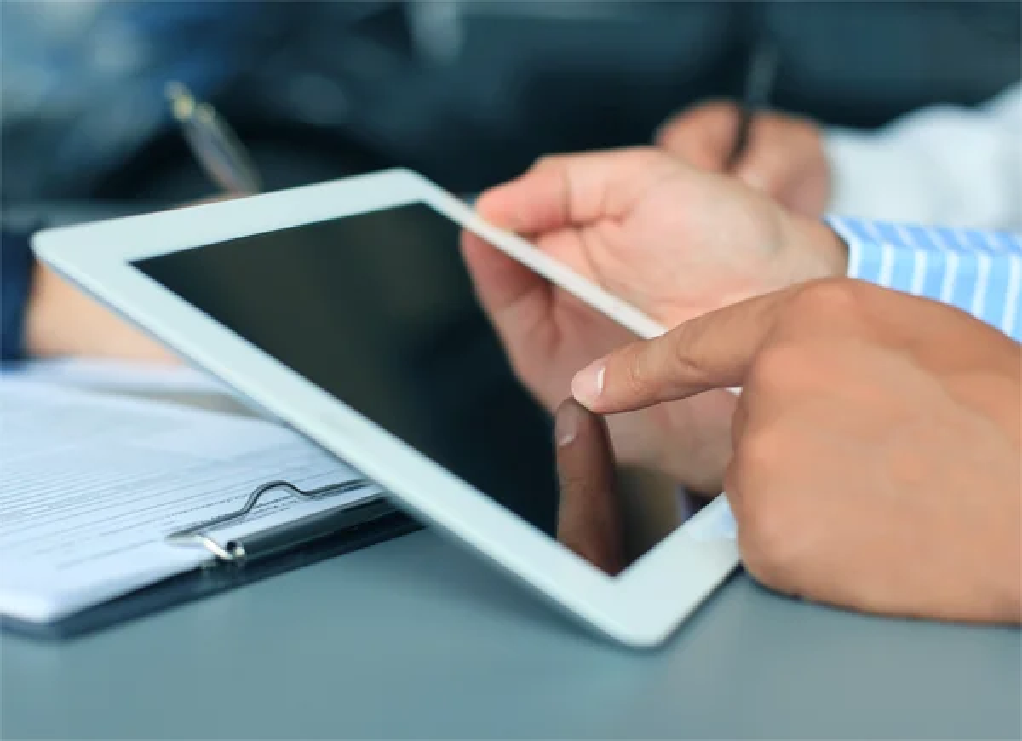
What depth does the camera see the white tablet at 387,370 at? Answer in cm.
Answer:
about 51.1 centimetres
Please report the distance between the lens and the metal clip on clipboard at 283,530. Answer in cm.
Answer:
about 49.1 centimetres
Distance of the spot at 476,588 from the lens? Answer in cm.
Answer:
about 47.5 centimetres
distance camera the spot at 411,494
Answer in cm.
Answer:
about 45.1 centimetres
Please determine how far apart the white tablet at 387,370 and the metal clip on clipboard at 283,530 are. Answer in cm.
Answer:
about 5.8 centimetres
What depth would a depth sensor at the camera report for the spot at 740,368? Answer in cm.
Answer:
about 48.6 centimetres
